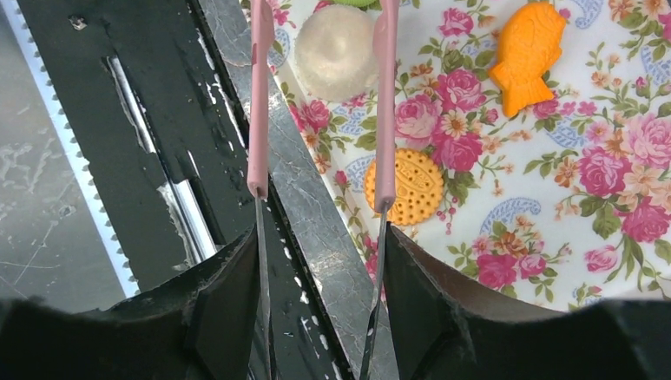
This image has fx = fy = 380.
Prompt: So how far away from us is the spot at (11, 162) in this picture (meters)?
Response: 0.268

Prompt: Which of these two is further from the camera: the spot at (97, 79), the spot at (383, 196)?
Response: spot at (97, 79)

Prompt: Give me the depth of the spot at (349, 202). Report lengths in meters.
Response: 0.242

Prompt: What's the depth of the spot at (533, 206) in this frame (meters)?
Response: 0.236

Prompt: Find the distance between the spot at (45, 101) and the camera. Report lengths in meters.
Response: 0.262

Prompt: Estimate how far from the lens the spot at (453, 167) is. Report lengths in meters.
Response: 0.238

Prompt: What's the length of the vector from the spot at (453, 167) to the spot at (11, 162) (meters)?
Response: 0.314

